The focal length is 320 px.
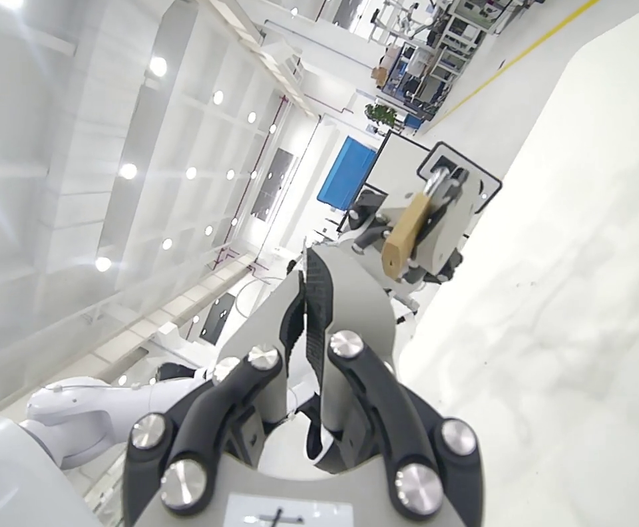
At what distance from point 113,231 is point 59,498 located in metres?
4.349

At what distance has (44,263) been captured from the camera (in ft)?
10.147

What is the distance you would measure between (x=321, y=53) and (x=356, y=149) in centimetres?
362.0

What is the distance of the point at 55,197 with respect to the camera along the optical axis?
2944 millimetres

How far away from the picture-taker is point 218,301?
5.997 meters

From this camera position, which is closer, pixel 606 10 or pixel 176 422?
pixel 176 422

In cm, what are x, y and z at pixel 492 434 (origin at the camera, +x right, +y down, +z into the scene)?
(16.7, 16.3, 30.9)

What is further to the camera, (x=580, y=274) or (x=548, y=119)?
(x=548, y=119)

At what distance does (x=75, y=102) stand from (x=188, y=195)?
2308 mm

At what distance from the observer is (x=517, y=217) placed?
0.452 m

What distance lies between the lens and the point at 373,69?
16.952ft

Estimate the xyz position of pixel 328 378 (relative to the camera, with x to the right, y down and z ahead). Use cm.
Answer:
(0.3, 3.2, 8.8)

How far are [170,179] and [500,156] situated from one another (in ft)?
13.254

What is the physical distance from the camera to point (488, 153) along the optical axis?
2894 millimetres

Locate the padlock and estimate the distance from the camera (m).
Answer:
(404,237), 0.169 m

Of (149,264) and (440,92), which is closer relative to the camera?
(149,264)

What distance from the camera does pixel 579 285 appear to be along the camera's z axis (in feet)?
0.965

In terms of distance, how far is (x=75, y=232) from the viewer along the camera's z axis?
3.305 metres
